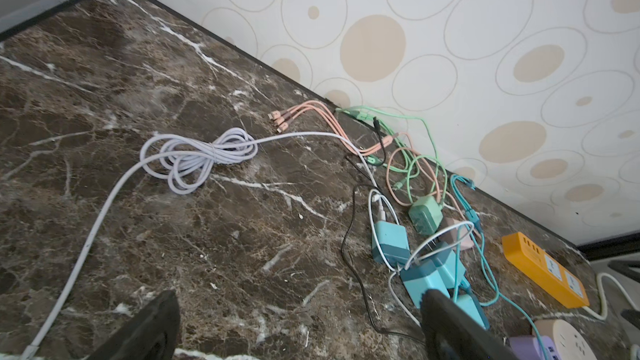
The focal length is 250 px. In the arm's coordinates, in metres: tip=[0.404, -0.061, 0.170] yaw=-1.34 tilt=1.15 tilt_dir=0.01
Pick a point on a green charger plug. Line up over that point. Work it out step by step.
Green charger plug: at (424, 210)
Spot straight below the gripper: (213, 336)
Error right in the image ≈ 0.271 m
Error up in the image ≈ 0.149 m
Image right, in the arm's axes = (cos(yaw), sin(yaw)) = (cos(-1.34), sin(-1.34)) = (0.229, -0.973)
Image up, in the arm's axes = (-sin(yaw), cos(yaw)) = (0.973, 0.229)
Move = error right * image right + error up * image up = 0.271 * (0.229, -0.973) + 0.149 * (0.973, 0.229) = (0.207, -0.230) m
Target = tip + move = (0.404, -0.061) + (0.207, -0.230) = (0.611, -0.291) m
Distance to move = sqrt(0.207^2 + (-0.230)^2) = 0.309 m
Lined up to begin with (within 0.02 m)? 0.309 >= 0.02, so no
